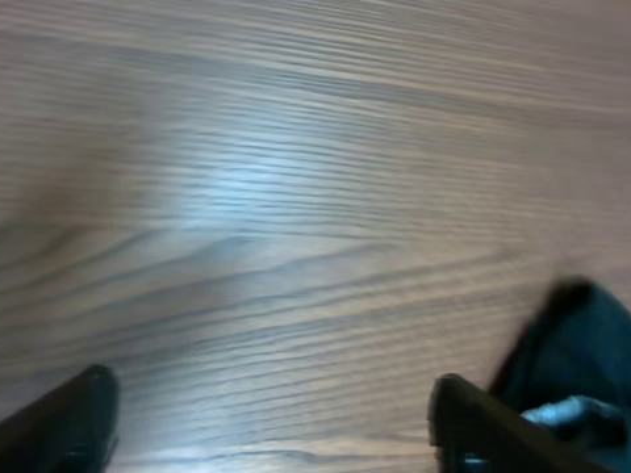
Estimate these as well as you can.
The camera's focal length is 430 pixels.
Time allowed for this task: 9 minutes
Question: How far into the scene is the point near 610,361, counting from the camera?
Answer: 12.5 inches

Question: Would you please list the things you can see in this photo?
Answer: I can see a brown wood-grain surface, a dark piece of what looks like fabric with a pale patterned part, and two dark gripper fingers.

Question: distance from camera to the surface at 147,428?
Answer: 8.7 inches

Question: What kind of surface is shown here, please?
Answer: A brown wood-grain surface

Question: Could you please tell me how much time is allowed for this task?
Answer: The time allowed for this task is 9 minutes.

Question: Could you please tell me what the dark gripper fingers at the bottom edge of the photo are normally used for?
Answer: They are normally used for grasping and holding objects.

